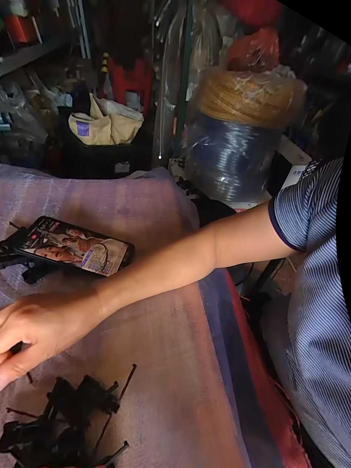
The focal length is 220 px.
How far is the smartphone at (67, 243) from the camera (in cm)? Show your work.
Edge pixels: (26, 229), (129, 263)
True span across the line of sight ~ 17.2 cm
Span in pixels = sqrt((129 - 26)**2 + (263 - 229)**2) = 108 px
Distance = focal length * true span / span in pixels = 220 * 17.2 / 108 = 35.0 cm
